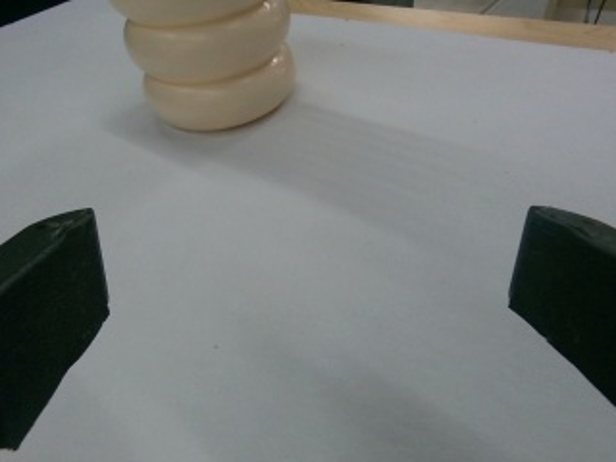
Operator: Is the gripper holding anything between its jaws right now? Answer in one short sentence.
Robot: No, the space between the jaws is empty.
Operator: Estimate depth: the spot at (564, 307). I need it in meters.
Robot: 0.081 m
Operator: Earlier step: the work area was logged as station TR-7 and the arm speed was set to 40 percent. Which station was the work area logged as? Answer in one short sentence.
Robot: The work area was logged as station TR-7.
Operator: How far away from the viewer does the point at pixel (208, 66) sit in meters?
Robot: 0.230 m
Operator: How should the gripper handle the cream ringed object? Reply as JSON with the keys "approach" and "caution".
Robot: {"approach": "Line the open jaws up on either side of it and close them slowly.", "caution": "Its surface looks smooth and shiny, so check that the grip is secure before lifting."}
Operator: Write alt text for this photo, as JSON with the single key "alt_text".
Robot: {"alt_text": "View between two dark gripper jaws of a white surface, with a glossy cream object made of stacked rounded rings near the top left."}
